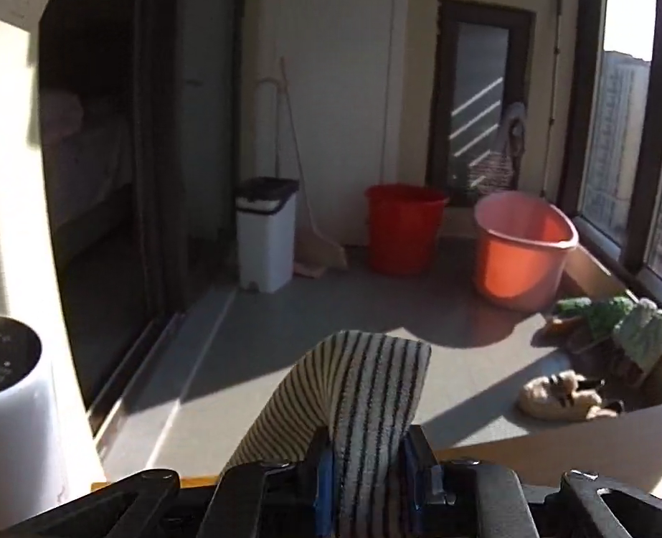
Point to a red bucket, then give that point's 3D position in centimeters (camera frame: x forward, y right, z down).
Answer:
(404, 227), at (214.3, 29.1, -17.0)

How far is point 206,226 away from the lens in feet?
7.45

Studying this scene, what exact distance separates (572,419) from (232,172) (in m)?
1.74

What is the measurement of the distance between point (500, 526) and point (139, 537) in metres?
0.06

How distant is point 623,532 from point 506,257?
195.1 cm

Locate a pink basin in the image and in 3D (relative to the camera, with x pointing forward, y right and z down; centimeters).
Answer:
(521, 249), at (187.9, 69.0, -7.6)

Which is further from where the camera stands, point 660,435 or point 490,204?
point 490,204

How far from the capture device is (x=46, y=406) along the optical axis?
29.2cm

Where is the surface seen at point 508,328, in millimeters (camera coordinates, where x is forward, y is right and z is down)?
(1821, 624, 204)

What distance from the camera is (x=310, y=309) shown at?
191.7cm

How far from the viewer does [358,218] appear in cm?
240.9

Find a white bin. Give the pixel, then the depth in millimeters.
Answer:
[264,232], 1932 millimeters

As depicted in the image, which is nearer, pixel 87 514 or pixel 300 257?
pixel 87 514

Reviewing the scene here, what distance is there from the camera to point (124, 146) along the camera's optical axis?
2.32 meters

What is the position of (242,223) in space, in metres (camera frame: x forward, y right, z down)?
(1.952, -0.326, -0.168)

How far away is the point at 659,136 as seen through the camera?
1.60m

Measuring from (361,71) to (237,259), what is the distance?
97.0 cm

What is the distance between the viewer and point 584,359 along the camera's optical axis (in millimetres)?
1616

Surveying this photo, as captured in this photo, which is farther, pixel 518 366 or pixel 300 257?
pixel 300 257

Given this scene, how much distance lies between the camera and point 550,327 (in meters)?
1.74
